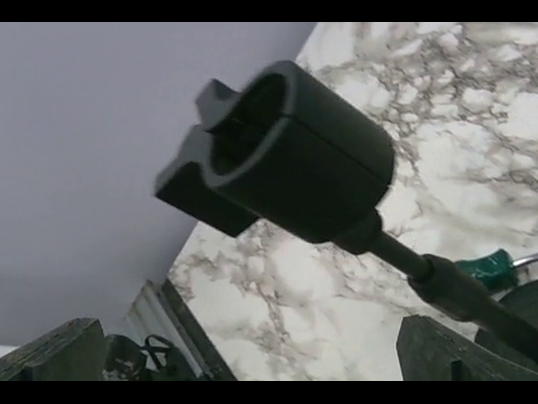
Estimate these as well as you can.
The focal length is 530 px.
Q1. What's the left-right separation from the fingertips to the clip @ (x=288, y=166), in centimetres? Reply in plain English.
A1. Should be 1.0 cm right.

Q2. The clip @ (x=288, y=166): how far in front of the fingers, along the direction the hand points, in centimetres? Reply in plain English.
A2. The clip @ (x=288, y=166) is 2.6 cm ahead.

